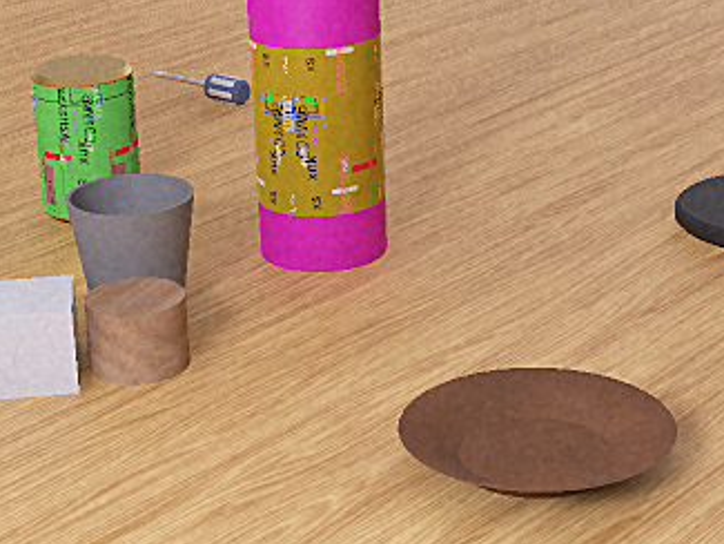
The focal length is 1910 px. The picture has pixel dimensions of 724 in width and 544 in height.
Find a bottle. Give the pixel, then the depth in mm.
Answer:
(315, 52), 1234 mm

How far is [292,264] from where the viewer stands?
1.295m

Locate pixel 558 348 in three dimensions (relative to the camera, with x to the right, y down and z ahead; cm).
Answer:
(11.8, 4.6, 116.4)

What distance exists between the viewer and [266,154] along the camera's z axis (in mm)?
1279

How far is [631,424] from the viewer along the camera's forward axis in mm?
1041

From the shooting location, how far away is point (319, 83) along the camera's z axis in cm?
124.2

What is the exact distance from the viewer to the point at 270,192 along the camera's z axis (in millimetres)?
1286

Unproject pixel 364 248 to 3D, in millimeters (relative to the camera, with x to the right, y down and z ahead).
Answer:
(1, -16, 1296)

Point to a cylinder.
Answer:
(137, 331)

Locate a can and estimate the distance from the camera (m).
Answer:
[83, 125], 1.361 m

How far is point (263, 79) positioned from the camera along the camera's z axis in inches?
49.50

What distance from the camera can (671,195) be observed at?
1409mm

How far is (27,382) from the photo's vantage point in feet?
3.673

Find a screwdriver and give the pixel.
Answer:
(217,88)
